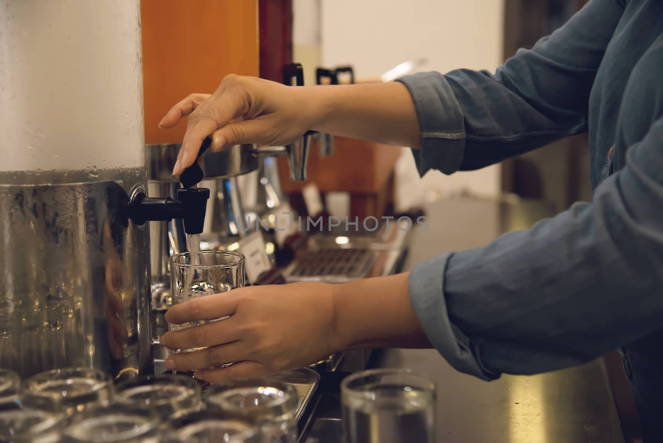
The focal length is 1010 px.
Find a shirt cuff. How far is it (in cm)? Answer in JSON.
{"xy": [439, 319], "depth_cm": 91.8}
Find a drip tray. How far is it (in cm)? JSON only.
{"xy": [331, 265], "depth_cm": 168.9}
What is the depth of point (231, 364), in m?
1.00
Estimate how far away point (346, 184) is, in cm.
217.0
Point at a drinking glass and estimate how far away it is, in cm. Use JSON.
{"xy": [203, 277], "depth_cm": 106.1}
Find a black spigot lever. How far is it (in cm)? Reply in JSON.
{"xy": [172, 208], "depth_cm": 100.3}
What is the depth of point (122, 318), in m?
1.01
